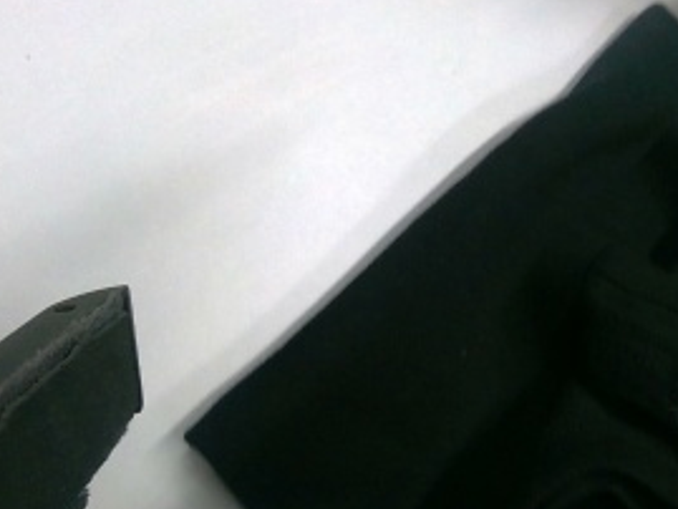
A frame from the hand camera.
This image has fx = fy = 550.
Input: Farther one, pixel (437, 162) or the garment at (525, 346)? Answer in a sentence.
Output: Pixel (437, 162) is the more distant one.
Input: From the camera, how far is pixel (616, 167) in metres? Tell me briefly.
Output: Depth: 0.25 metres.
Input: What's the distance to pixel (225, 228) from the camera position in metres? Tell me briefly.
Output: 0.18 metres or so.
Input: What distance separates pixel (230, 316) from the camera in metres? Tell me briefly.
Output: Depth: 0.16 metres.
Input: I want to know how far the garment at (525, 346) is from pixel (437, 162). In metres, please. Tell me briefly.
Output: Just about 0.08 metres.
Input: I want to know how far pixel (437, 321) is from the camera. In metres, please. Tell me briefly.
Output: Depth: 0.18 metres.
